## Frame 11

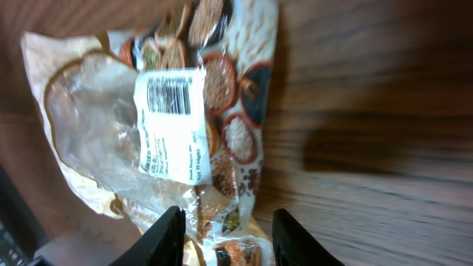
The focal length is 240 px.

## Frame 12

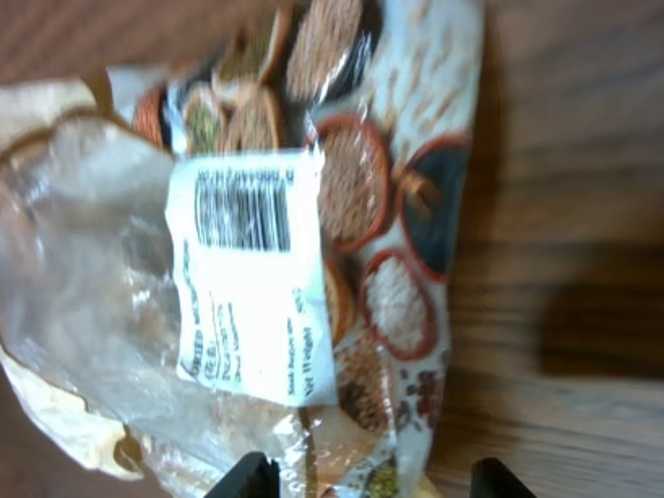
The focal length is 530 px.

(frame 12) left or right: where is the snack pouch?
Left.
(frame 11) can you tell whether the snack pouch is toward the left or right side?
Left.
